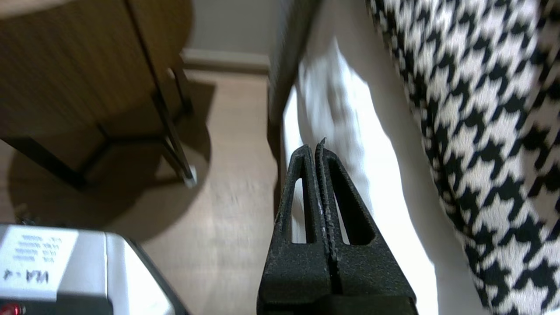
Prompt: Would you say the spot at pixel (33, 47) sits under 12 cm away from the camera? Return a boolean.
Response: False

Prompt: depth of the spot at pixel (445, 147)
In cm, please. Digits only.
Response: 17.2

Prompt: 7.6 cm: is the spot at pixel (459, 45) farther than that from the camera? Return a boolean.
Response: True

